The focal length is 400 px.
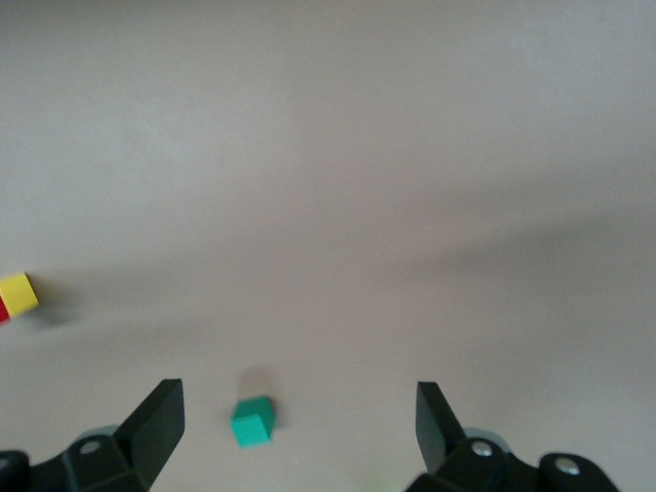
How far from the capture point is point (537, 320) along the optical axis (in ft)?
1.87

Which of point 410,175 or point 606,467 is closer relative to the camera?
point 410,175

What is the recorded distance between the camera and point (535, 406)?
0.60 metres

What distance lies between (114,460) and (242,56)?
48.9cm

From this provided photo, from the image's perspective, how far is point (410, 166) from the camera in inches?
20.44

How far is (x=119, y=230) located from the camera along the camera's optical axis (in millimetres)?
552

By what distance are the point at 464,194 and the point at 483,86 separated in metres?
0.14

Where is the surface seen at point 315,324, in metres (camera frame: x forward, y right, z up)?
(0.581, -0.023, -0.112)

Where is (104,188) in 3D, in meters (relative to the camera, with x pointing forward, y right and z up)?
(0.538, -0.309, 0.081)

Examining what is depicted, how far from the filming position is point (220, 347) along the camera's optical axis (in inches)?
23.43

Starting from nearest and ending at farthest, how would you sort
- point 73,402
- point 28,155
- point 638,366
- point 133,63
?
point 133,63, point 28,155, point 638,366, point 73,402

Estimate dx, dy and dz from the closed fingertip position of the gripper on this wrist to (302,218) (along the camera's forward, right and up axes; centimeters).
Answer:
(37.7, -2.7, 9.9)

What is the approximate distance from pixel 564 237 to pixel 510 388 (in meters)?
0.24

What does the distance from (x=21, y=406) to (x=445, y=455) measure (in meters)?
0.77

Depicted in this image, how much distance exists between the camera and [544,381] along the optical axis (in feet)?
1.95

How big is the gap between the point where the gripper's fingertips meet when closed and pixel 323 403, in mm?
487

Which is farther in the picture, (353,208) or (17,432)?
(17,432)

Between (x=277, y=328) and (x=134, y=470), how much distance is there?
47.2 cm

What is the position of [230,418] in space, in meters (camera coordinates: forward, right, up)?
(0.628, -0.160, -0.272)

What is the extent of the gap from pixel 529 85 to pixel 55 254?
68.1 cm

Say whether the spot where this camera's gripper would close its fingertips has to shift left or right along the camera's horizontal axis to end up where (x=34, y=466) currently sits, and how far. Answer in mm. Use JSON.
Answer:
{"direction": "left", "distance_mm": 68}

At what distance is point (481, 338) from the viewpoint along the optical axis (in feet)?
1.90

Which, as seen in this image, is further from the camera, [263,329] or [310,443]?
[310,443]

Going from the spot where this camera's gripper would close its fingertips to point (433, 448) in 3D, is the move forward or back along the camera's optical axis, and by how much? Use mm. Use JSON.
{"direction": "back", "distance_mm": 37}

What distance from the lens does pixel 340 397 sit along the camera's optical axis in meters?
0.61

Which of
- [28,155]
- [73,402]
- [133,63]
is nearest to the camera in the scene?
[133,63]

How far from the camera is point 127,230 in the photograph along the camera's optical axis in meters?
0.55
